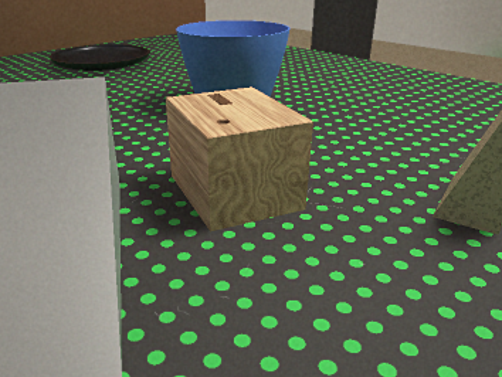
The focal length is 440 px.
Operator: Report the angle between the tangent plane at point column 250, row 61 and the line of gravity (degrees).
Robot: 13 degrees
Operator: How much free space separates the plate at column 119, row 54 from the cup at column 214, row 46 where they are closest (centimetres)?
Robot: 16.3 centimetres
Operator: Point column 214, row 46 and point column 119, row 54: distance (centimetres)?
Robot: 33.8 centimetres
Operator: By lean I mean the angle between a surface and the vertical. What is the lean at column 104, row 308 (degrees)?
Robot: 67 degrees
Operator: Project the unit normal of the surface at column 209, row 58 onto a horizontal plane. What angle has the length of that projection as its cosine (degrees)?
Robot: 12 degrees
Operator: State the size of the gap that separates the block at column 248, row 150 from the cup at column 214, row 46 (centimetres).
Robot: 7.8 centimetres
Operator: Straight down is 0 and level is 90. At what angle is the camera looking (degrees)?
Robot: 62 degrees
